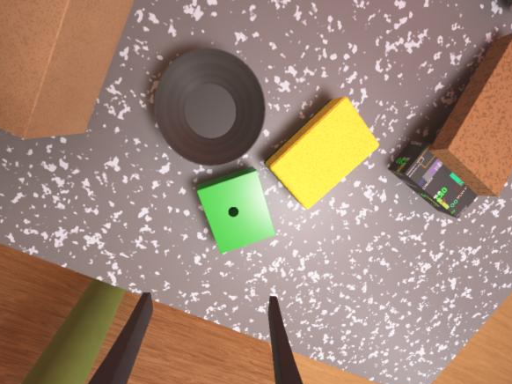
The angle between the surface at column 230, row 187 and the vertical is 90°.
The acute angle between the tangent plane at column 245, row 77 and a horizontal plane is 43°.
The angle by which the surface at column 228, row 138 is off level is 38°.
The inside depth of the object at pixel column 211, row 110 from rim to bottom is 2.4 cm.
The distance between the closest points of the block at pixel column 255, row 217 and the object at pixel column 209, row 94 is 1.7 cm.
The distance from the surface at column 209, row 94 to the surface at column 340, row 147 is 15.5 cm.
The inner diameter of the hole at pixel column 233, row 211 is 1.2 cm.
